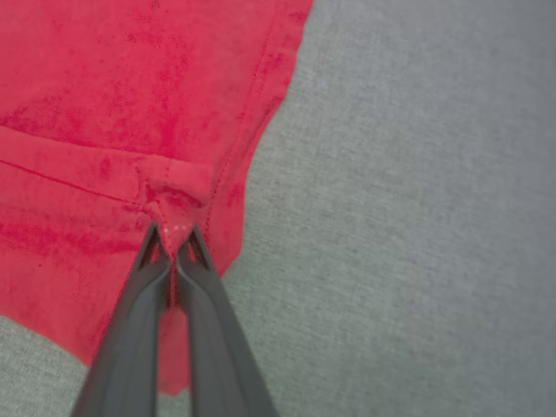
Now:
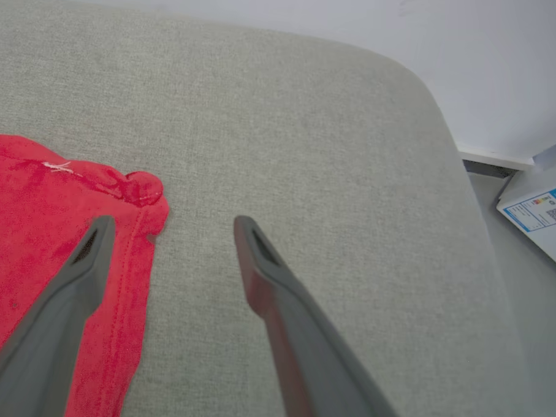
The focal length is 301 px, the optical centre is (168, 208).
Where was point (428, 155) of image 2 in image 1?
out of view
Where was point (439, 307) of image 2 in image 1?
out of view
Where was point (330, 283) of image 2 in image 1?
[485, 287]
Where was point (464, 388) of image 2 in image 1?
out of view
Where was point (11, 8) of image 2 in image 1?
out of view
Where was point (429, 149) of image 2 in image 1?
out of view
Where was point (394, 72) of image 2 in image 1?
out of view
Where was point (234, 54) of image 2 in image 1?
out of view
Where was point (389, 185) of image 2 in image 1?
out of view
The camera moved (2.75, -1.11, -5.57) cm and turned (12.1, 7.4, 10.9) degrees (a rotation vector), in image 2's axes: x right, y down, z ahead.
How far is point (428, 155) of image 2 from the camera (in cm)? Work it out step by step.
Match in image 1: out of view, so can't triangulate
Depth by eye ≈ 25.8 cm
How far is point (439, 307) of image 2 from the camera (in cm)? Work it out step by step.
Match in image 1: out of view, so can't triangulate
Depth by eye ≈ 19.9 cm
